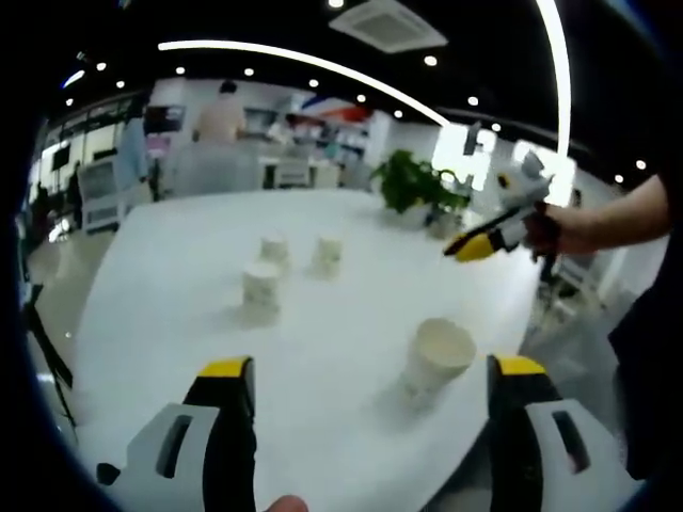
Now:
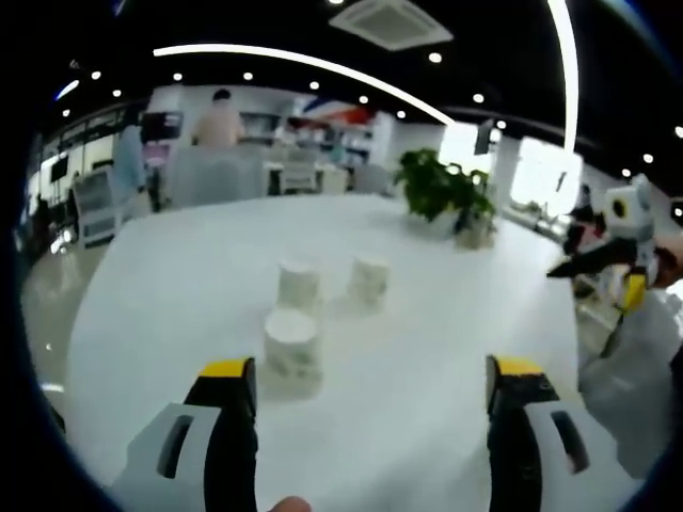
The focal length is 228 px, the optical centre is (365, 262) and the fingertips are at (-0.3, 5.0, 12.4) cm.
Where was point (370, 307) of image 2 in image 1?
[328, 275]
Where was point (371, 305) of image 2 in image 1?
[328, 273]
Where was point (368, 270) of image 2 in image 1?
[326, 244]
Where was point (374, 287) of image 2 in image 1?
[327, 256]
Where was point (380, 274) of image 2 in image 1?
[334, 247]
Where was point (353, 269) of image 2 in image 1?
[317, 244]
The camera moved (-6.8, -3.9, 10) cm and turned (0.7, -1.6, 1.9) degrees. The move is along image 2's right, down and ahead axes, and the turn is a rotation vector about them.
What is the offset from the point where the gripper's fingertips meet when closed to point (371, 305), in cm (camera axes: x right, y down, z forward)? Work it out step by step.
Match in image 1: (328, 273)
Lens distortion: small
Corrected for the turn = (328, 273) rotated by (-0.7, 1.6, -1.9) degrees = (335, 277)
Disparity in x = 335 − 371 = -36 px
Pixels from centre = 335 − 365 = -30 px
Depth = (focal length × move right − pixels from centre × move ahead) ÷ disparity = (228 × (-6.8) − (-30) × 10) ÷ (-36) = (-1550.4 − (-300)) ÷ (-36) = -1250.4 ÷ (-36) = 34.7 cm
Right of the camera = (x − centre x) × depth ÷ focal length = (371 − 365) × 34.7 ÷ 228 = 0.9 cm
Down from the camera = (y − centre y) × depth ÷ focal length = (305 − 262) × 34.7 ÷ 228 = 6.5 cm
From the fingertips = (right, down, depth) − fingertips = (0.9, 6.5, 34.7) − (-0.3, 5.0, 12.4) = (1.2, 1.5, 22.3) cm
Between the fingers? no
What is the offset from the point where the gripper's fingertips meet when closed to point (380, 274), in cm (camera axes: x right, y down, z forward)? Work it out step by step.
Match in image 1: (334, 247)
Lens distortion: small
Corrected for the turn = (334, 247) rotated by (-0.7, 1.6, -1.9) degrees = (340, 251)
Disparity in x = 340 − 380 = -40 px
Pixels from centre = 340 − 365 = -25 px
Depth = (focal length × move right − pixels from centre × move ahead) ÷ disparity = (228 × (-6.8) − (-25) × 10) ÷ (-40) = (-1550.4 − (-250)) ÷ (-40) = -1300.4 ÷ (-40) = 32.5 cm
Right of the camera = (x − centre x) × depth ÷ focal length = (380 − 365) × 32.5 ÷ 228 = 2.1 cm
Down from the camera = (y − centre y) × depth ÷ focal length = (274 − 262) × 32.5 ÷ 228 = 1.7 cm
From the fingertips = (right, down, depth) − fingertips = (2.1, 1.7, 32.5) − (-0.3, 5.0, 12.4) = (2.4, -3.3, 20.1) cm
Between the fingers? no
